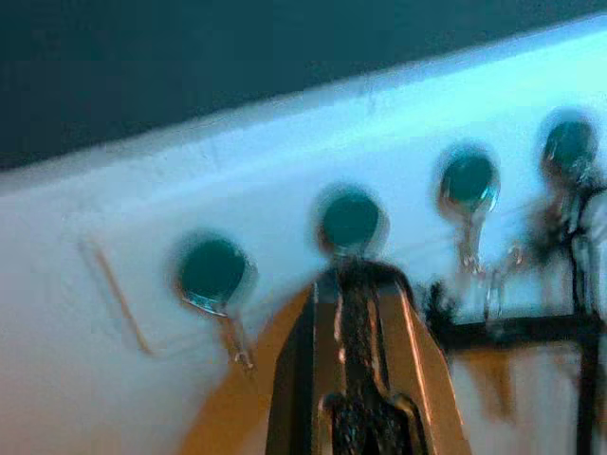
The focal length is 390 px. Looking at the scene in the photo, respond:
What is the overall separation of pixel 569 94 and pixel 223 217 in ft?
0.432

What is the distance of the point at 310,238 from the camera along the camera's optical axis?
12.1 cm

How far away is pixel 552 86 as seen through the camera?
0.137 m

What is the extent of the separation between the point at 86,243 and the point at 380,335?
8.3 cm

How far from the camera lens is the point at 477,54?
12.8 centimetres

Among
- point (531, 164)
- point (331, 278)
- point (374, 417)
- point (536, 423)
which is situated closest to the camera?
point (374, 417)

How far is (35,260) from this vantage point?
0.340ft

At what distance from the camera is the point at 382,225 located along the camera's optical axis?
12.7cm

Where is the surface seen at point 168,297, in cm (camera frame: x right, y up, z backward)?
(-4.0, -2.1, -11.3)

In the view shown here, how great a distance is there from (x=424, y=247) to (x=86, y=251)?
10.6 cm

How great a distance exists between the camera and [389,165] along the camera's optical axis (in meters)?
0.124

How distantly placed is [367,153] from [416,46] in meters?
0.038

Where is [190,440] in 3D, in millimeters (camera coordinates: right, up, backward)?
(-37, -71, -126)

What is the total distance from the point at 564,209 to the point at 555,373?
67 mm

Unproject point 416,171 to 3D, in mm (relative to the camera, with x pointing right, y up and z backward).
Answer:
(37, 18, -127)

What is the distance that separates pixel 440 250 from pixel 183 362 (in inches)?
3.69

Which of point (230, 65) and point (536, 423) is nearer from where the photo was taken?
point (230, 65)

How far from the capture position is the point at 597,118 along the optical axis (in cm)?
14.4

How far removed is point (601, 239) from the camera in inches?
5.70

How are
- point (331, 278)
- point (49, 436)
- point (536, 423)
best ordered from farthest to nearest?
1. point (536, 423)
2. point (49, 436)
3. point (331, 278)

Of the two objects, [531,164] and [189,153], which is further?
[531,164]

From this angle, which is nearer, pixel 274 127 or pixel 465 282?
pixel 274 127

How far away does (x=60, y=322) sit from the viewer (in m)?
0.108
